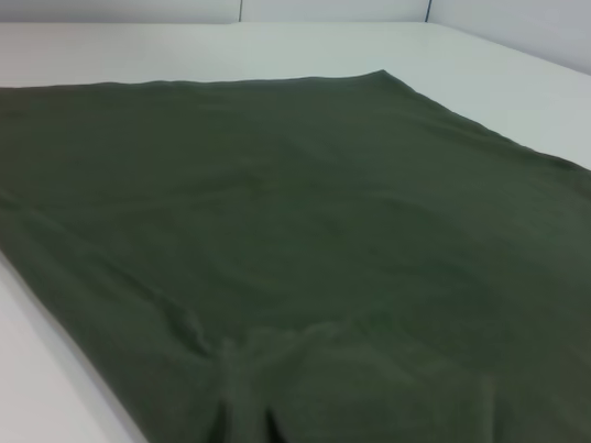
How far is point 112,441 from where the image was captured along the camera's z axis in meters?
0.254

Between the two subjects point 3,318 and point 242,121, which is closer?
point 3,318

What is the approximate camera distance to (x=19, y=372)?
28.1 centimetres

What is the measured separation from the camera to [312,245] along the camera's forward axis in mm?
415

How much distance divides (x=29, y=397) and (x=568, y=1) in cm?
97.9

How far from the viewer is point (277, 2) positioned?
3.355 feet

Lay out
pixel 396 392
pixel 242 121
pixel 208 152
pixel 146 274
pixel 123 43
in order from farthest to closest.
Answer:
pixel 123 43, pixel 242 121, pixel 208 152, pixel 146 274, pixel 396 392

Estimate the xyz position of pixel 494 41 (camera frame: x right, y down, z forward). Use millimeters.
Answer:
(322, -293, 1118)

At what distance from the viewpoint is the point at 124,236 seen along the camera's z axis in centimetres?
39.4

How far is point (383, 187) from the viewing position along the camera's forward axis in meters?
0.513

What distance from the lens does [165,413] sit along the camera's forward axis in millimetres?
267

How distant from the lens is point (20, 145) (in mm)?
493

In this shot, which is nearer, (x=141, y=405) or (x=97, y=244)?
(x=141, y=405)

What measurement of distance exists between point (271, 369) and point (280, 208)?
17.4 cm

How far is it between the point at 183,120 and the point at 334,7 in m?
0.578

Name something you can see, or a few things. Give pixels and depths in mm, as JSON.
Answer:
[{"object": "shirt", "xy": [289, 255], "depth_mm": 399}]

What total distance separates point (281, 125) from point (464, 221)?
0.684ft

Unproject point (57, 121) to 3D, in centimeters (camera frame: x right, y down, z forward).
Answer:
(-19.4, -8.2, 54.6)
